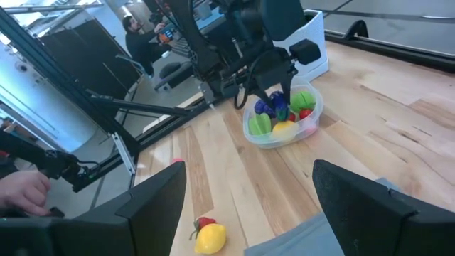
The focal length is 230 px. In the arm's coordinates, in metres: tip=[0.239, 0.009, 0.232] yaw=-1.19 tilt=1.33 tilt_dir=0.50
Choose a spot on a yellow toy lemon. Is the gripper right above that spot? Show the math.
Yellow toy lemon: pixel (210, 240)
Where the gripper would land: below the image
Offset right in the image ≈ -0.156 m
Offset up in the image ≈ 0.108 m
Image right, in the arm's axes = (cos(yaw), sin(yaw)) = (cos(-1.19), sin(-1.19)) = (0.372, -0.928)
Image up, in the arm's axes = (-sin(yaw), cos(yaw)) = (0.928, 0.372)
Move = offset right × image right + offset up × image up = -0.156 × (0.372, -0.928) + 0.108 × (0.928, 0.372) = (0.042, 0.185) m
New position = tip + move = (0.239, 0.009) + (0.042, 0.185) = (0.281, 0.194) m
Length of the move = √(0.042² + 0.185²) = 0.190 m
Lined up (within 0.02 m)? 0.190 ≥ 0.02, so no
